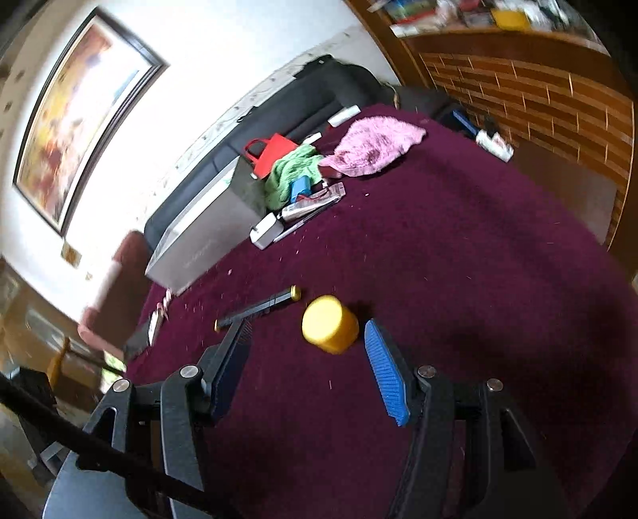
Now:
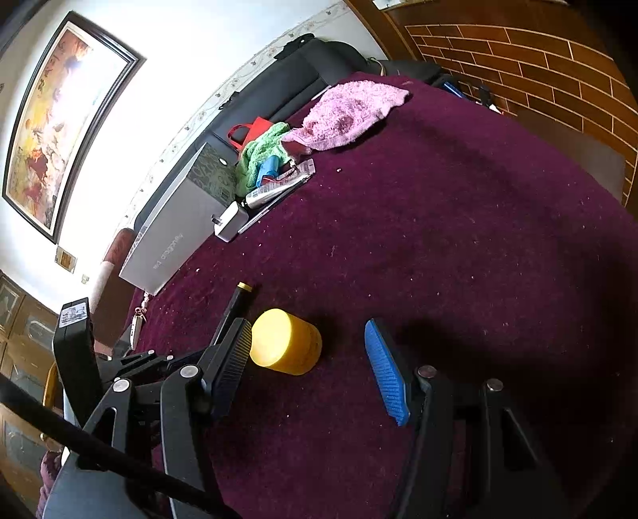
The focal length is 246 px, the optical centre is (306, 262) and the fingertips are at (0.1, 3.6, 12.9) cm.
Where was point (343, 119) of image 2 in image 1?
[372, 152]
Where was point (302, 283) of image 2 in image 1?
[336, 286]
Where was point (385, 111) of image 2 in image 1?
[406, 148]
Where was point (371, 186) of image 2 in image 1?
[393, 209]
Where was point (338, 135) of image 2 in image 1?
[367, 165]
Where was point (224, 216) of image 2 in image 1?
[261, 226]
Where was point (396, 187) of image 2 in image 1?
[414, 211]
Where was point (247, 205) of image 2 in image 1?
[282, 218]
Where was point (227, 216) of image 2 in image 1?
[265, 226]
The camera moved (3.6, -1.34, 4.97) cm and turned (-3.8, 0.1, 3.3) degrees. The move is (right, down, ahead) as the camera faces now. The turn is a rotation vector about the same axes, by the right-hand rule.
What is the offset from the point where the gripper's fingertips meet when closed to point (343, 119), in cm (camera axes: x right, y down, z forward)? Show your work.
Same point in image 1: (372, 152)
Lens distortion: large, but it has little effect on this depth
With the camera's turn undone = (372, 152) rotated by (3.8, -0.1, -3.3) degrees = (367, 128)
Shift in x = 367 - 343 = 24 px
Pixels from centre = 367 - 306 = 61 px
Depth = (focal length * move right - pixels from centre * move ahead) / shift = (246 * 3.6 - 61 * 4.97) / 24 = (885.6 - 303.17) / 24 = 582.43 / 24 = 24.3 cm
Right of the camera ≈ 4.2 cm
Down from the camera ≈ -16.1 cm
From the fingertips = (right, down, depth) - fingertips = (4.2, -16.1, 24.3) - (0.1, 3.6, 12.9) = (4.1, -19.7, 11.4) cm
Between the fingers? no
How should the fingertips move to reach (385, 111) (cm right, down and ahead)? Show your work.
Same point in image 1: (406, 148)
Lens distortion: too large to triangulate
Estimated depth ≈ 22.2 cm
Right of the camera ≈ 8.6 cm
Down from the camera ≈ -16.4 cm
From the fingertips = (right, down, depth) - fingertips = (8.6, -16.4, 22.2) - (0.1, 3.6, 12.9) = (8.5, -20.0, 9.3) cm
Between the fingers? no
